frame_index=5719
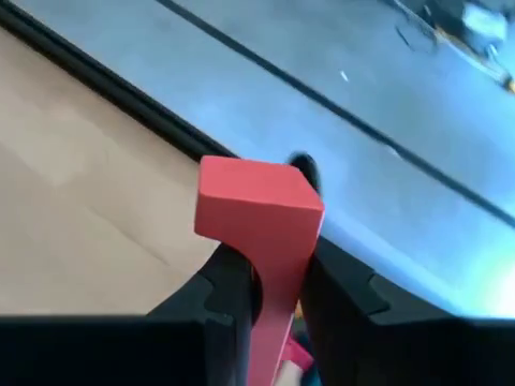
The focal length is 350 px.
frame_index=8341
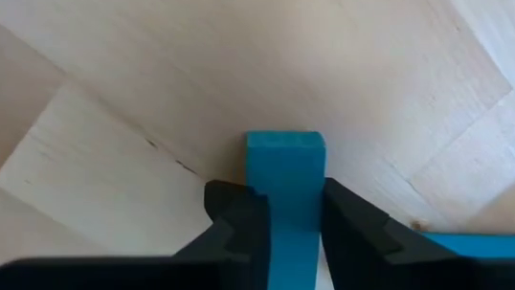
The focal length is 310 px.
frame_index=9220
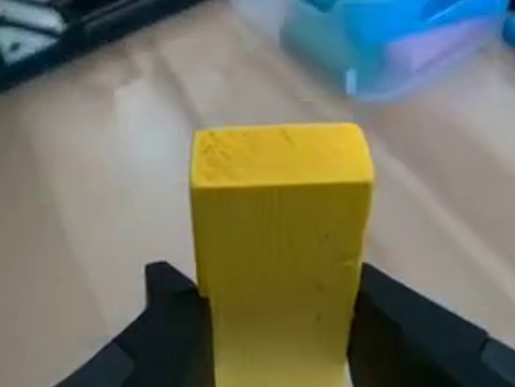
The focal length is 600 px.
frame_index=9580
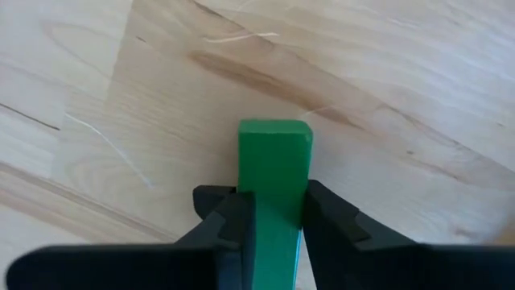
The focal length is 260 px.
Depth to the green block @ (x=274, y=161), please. Roughly 87 mm.
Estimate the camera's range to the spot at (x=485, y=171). Roughly 94 mm.
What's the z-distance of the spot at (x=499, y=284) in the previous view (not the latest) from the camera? Roughly 293 mm.
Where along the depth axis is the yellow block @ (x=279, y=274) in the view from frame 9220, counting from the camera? Roughly 88 mm.
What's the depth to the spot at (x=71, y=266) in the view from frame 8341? Roughly 37 mm.
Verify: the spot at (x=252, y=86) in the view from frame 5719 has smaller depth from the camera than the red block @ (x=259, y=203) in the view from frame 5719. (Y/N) N.
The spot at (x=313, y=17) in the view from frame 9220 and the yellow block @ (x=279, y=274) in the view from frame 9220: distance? Roughly 309 mm.
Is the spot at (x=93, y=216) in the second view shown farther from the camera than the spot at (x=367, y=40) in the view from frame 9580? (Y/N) Y.
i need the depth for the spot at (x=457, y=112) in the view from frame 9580 Roughly 88 mm.
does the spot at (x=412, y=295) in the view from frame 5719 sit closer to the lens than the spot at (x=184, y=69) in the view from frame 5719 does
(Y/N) Y.
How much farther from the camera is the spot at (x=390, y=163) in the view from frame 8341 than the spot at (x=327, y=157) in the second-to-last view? 24 mm.
